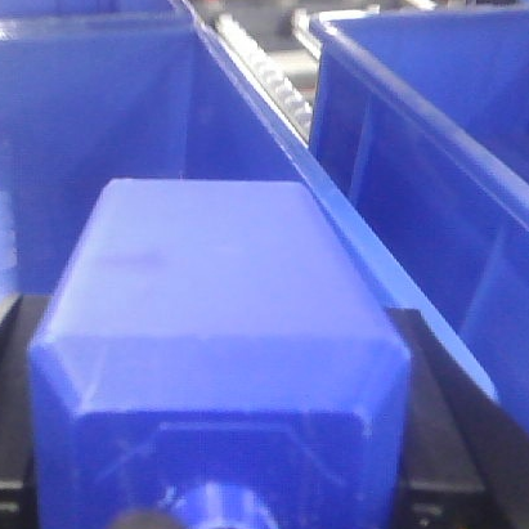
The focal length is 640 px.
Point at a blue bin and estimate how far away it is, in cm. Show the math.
Location: (215, 349)
Edge pixels: (31, 362), (407, 362)
Apparent size = 407 − 31 = 376 px
Real size ≈ 4.2 cm
Depth = focal length × real size / apparent size = 640 × 4.2 / 376 = 7.1 cm
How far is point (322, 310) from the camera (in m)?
0.08
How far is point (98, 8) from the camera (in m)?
1.02
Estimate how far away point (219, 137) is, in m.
0.58
